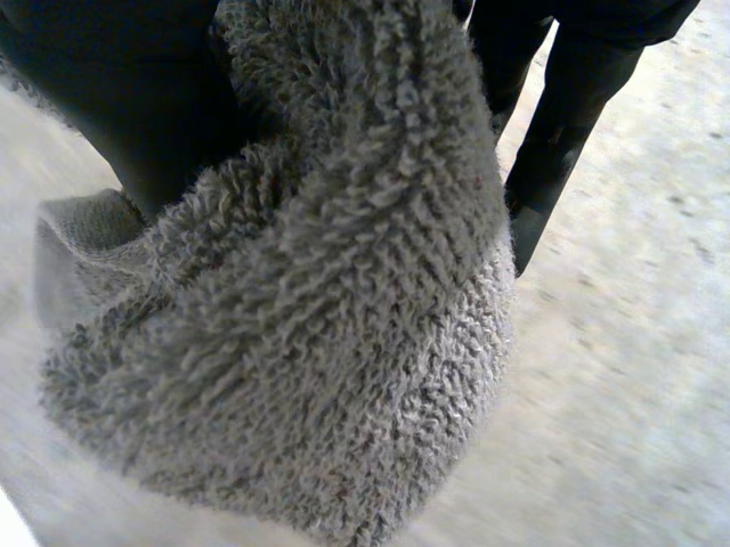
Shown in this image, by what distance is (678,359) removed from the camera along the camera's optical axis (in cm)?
55.0

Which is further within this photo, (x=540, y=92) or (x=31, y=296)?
(x=540, y=92)

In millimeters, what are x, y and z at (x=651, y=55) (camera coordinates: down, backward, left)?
(-322, -668, -436)

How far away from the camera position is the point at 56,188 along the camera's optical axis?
55.5 cm

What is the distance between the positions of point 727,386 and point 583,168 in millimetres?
324

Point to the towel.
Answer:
(319,319)

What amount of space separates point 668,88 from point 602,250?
288mm

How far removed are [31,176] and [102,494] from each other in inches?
15.38

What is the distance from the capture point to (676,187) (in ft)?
2.009

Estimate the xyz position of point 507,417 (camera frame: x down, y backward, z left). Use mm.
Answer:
(172, -520, -169)

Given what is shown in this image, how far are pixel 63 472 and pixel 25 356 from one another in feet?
0.448

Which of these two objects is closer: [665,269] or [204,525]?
[204,525]

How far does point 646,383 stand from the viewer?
540mm

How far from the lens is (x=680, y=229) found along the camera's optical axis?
0.596 m

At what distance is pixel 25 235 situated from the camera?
53.8 cm

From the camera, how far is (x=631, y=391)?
537mm

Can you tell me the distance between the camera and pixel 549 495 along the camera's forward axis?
0.501 m
